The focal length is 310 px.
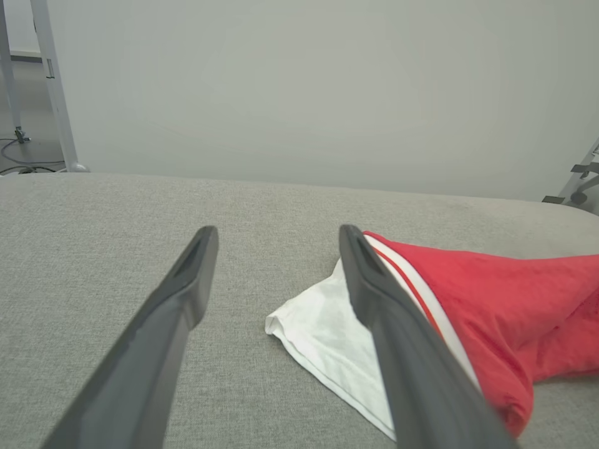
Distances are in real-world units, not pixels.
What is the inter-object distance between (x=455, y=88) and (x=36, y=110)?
169.4 centimetres

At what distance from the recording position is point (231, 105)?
54.7cm

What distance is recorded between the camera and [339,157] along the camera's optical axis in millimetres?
642

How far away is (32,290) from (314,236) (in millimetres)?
251

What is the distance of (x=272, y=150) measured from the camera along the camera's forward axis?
2.008ft

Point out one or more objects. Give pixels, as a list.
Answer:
- garment (521, 312)

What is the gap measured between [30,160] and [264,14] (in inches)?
38.81

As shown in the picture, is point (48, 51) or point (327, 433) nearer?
point (327, 433)

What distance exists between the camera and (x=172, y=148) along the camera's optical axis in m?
0.578

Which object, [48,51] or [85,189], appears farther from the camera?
[48,51]

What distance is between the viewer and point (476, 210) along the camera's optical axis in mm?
461

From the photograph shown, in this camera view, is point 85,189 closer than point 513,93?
Yes

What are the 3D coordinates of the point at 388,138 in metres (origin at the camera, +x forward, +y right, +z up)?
(0.633, 0.178, 0.174)

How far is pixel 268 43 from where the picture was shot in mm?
499

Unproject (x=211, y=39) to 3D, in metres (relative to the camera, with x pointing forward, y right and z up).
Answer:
(0.480, -0.145, 0.308)

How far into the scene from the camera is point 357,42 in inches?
20.48

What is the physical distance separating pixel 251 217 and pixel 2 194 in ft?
0.915

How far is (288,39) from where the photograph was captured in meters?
0.501
